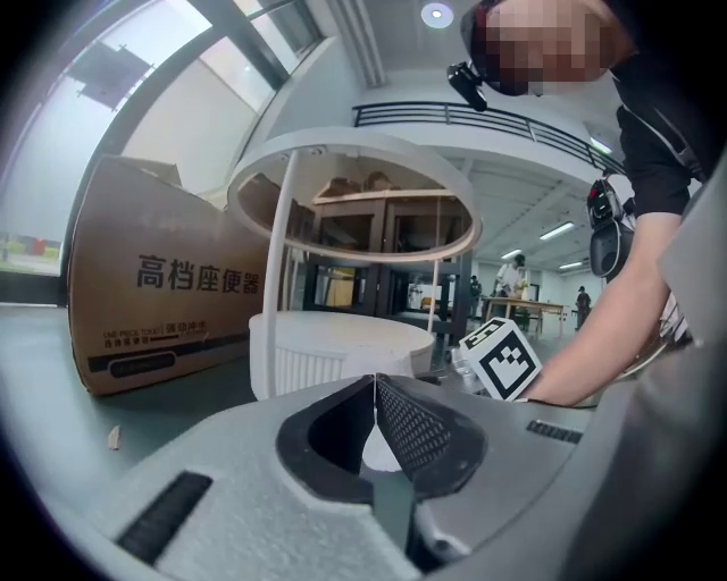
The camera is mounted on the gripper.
Tell me the distance from the viewpoint to point x=328, y=358. Give it in m. Answer in JSON.
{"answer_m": 0.224}
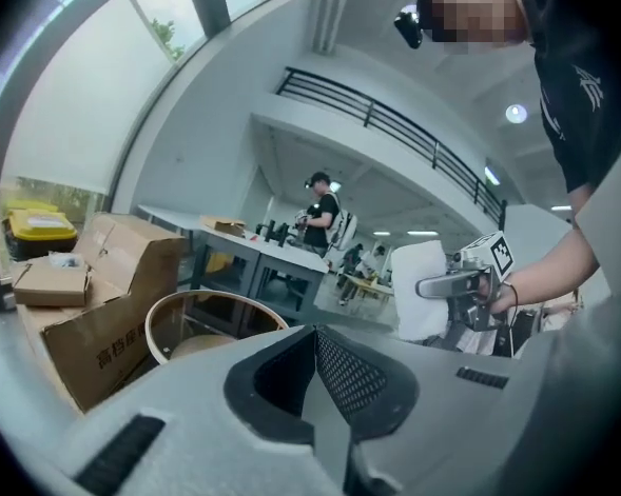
Tell me the distance from the viewpoint to point x=176, y=138. Give it in m. Answer in JSON.
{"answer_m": 0.975}
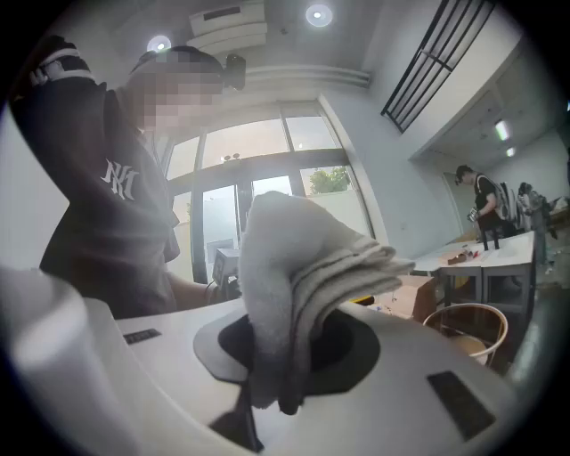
Tell me the distance from the viewpoint to point x=232, y=113. Give it in m. Answer in JSON.
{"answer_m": 2.420}
